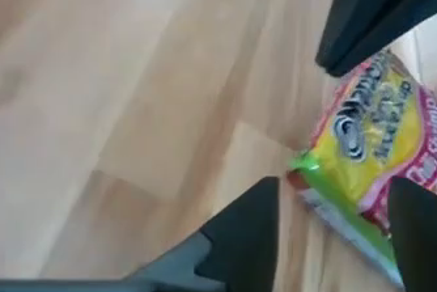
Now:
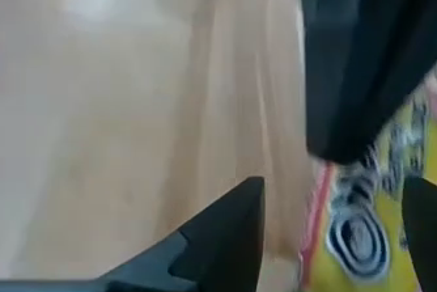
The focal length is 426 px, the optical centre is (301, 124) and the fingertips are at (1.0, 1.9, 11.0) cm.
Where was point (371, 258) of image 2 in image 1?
[355, 150]
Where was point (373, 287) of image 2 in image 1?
[353, 165]
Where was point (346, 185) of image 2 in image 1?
[348, 105]
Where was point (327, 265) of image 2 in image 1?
[330, 136]
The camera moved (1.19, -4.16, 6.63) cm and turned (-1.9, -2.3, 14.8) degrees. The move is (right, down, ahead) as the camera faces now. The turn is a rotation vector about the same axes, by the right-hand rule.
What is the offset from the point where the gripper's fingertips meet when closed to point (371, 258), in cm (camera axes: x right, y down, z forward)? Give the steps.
Same point in image 1: (355, 150)
Lens distortion: small
Without the rotation = (355, 150) rotated by (1.9, 2.3, -14.8) degrees = (375, 119)
Shift in y = 119 - 258 = -139 px
Pixels from centre = 119 - 124 = -5 px
Depth = (focal length * move down - pixels from centre * move ahead) / shift = (426 * (-4.16) - (-5) * 6.63) / (-139) = (-1772.16 - (-33.15)) / (-139) = -1739.01 / (-139) = 12.5 cm
Right of the camera = (x - centre x) * depth / focal length = (371 - 301) * 12.5 / 426 = 2.1 cm
Down from the camera = (y - centre y) * depth / focal length = (258 - 124) * 12.5 / 426 = 3.9 cm
Offset = (right, down, depth) - fingertips = (2.1, 3.9, 12.5) - (1.0, 1.9, 11.0) = (1.1, 2.0, 1.5) cm
Would closing now pinch that exact spot? no
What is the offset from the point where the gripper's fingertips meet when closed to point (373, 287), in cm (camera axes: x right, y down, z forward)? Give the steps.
Same point in image 1: (353, 165)
Lens distortion: small
Without the rotation = (353, 165) rotated by (1.9, 2.3, -14.8) degrees = (377, 134)
Shift in y = 134 - 287 = -153 px
Pixels from centre = 134 - 124 = 10 px
Depth = (focal length * move down - pixels from centre * move ahead) / shift = (426 * (-4.16) - 10 * 6.63) / (-153) = (-1772.16 - 66.3) / (-153) = -1838.46 / (-153) = 12.0 cm
Right of the camera = (x - centre x) * depth / focal length = (373 - 301) * 12.0 / 426 = 2.0 cm
Down from the camera = (y - centre y) * depth / focal length = (287 - 124) * 12.0 / 426 = 4.6 cm
Offset = (right, down, depth) - fingertips = (2.0, 4.6, 12.0) - (1.0, 1.9, 11.0) = (1.0, 2.7, 1.0) cm
Would closing now pinch that exact spot? no
